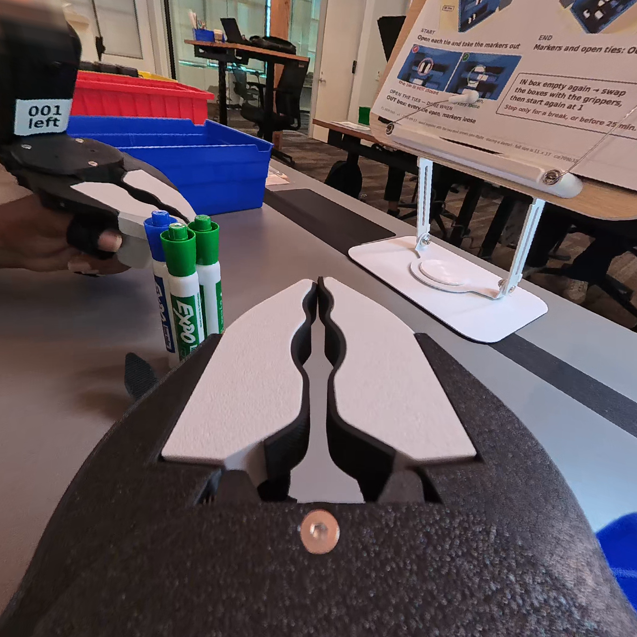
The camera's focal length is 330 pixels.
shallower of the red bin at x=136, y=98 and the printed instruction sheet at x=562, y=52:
the printed instruction sheet
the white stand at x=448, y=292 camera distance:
39.7 cm
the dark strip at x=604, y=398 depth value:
29.1 cm
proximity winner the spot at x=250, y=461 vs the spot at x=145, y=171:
the spot at x=250, y=461
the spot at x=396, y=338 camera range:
9.5 cm
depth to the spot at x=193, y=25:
317.6 cm
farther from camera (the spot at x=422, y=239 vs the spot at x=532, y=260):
the spot at x=532, y=260
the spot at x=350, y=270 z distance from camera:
41.8 cm
